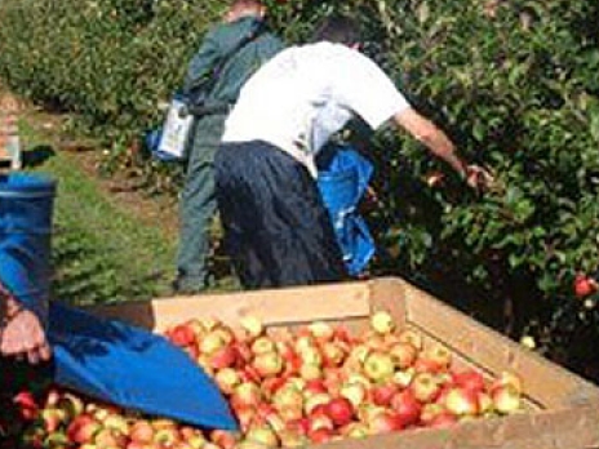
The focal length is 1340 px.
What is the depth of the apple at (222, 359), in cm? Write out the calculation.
Endpoints: (209, 358), (238, 358)
Real span ≈ 9.0 cm
Apparent span = 238 − 209 = 29 px
Distance from the camera = focal length × real span ÷ apparent span = 1340 × 9.0 ÷ 29 = 415.9 cm
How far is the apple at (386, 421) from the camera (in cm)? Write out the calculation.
Endpoints: (368, 424), (402, 420)
Real span ≈ 9.7 cm
Apparent span = √((402 − 368)² + (424 − 420)²) = 34 px
Distance from the camera = focal length × real span ÷ apparent span = 1340 × 9.7 ÷ 34 = 382.3 cm
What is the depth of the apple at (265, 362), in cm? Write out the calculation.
Endpoints: (251, 364), (282, 364)
Real span ≈ 10.0 cm
Apparent span = 282 − 251 = 31 px
Distance from the camera = focal length × real span ÷ apparent span = 1340 × 10.0 ÷ 31 = 432.3 cm
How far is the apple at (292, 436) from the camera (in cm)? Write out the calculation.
Endpoints: (277, 437), (306, 430)
Real span ≈ 8.0 cm
Apparent span = √((306 − 277)² + (437 − 430)²) = 30 px
Distance from the camera = focal length × real span ÷ apparent span = 1340 × 8.0 ÷ 30 = 357.3 cm
